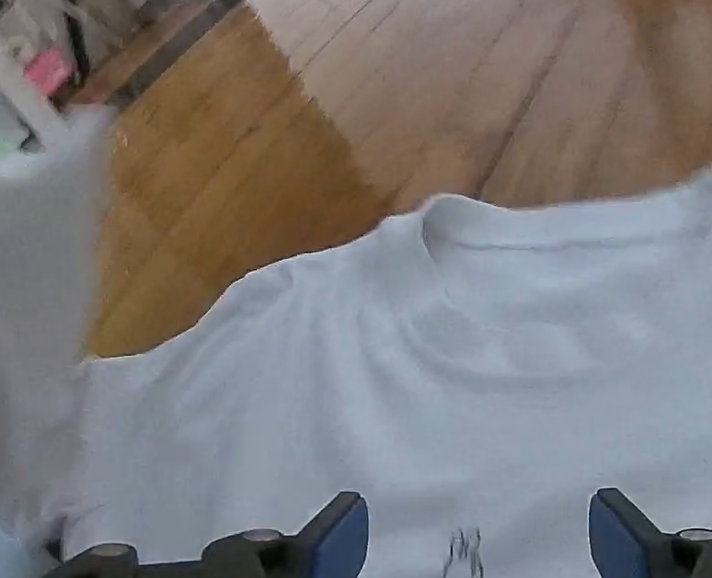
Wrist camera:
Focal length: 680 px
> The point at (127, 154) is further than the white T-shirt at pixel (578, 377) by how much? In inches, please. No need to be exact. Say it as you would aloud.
twenty-two inches
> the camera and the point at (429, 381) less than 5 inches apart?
nope
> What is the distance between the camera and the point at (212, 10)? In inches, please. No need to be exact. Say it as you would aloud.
forty-five inches
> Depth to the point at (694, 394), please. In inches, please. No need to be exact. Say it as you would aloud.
seven inches
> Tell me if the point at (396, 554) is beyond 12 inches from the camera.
nope
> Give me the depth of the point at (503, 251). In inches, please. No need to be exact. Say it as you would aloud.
eleven inches
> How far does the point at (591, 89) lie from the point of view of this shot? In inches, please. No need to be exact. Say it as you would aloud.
fourteen inches
